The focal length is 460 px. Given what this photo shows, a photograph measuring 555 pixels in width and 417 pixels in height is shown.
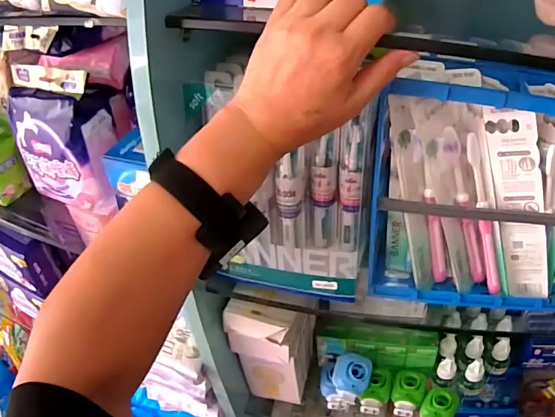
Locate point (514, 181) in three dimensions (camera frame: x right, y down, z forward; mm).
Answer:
(206, -21, 365)

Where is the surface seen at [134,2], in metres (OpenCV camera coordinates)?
(-0.112, -0.141, 0.302)

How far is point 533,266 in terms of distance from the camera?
0.416 meters

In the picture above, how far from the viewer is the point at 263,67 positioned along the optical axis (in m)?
0.295

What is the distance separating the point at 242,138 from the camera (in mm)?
292

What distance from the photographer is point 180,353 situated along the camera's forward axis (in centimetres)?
55.9

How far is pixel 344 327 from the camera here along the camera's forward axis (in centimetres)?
69.1

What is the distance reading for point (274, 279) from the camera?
48.8 cm

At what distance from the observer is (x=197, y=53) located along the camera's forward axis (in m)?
0.387

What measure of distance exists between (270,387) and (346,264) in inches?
12.42

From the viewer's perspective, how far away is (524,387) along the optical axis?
741 mm

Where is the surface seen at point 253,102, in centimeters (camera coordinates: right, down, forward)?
(-1.7, -6.9, 30.1)

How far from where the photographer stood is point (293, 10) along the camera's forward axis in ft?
0.913
